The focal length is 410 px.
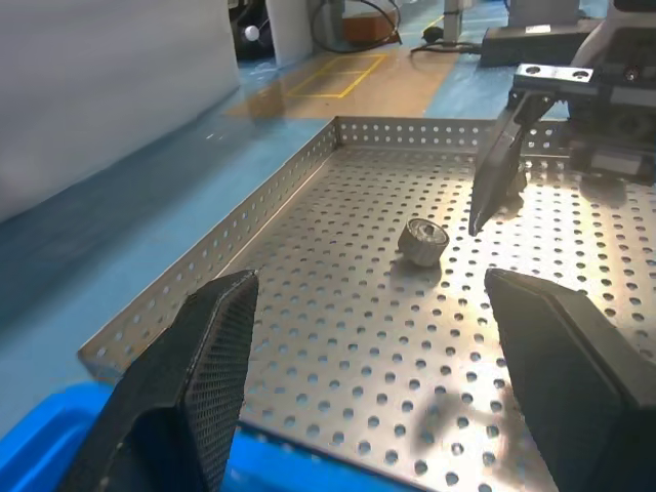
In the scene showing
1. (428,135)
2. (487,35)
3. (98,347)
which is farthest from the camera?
(487,35)

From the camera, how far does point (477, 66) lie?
28.91 inches

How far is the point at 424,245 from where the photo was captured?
0.980 feet

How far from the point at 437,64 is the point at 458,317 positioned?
66.7 cm

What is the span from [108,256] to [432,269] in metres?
0.305

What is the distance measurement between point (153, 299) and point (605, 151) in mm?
290

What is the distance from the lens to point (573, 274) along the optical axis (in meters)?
0.281

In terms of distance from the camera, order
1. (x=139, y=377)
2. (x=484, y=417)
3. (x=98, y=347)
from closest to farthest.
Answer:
(x=139, y=377) → (x=484, y=417) → (x=98, y=347)

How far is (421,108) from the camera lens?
1.913 ft

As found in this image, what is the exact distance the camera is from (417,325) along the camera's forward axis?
0.267m

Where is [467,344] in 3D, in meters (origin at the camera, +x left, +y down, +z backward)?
(-0.087, 0.058, -0.248)

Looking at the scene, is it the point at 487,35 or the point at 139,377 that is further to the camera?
the point at 487,35

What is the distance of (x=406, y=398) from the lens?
225 millimetres

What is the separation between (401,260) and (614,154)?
0.167 m

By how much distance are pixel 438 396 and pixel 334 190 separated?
0.871 feet

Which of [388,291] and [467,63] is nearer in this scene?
[388,291]

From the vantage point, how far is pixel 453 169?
0.432 meters

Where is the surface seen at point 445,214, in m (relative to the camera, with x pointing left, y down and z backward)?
(-0.109, -0.034, -0.367)

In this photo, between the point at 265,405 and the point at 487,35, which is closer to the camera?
the point at 265,405

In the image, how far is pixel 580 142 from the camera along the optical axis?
190 mm

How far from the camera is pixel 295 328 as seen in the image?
283mm

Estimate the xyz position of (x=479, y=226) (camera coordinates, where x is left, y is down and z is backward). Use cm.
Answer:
(-8.2, -1.4, -21.6)

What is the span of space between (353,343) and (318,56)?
904 millimetres
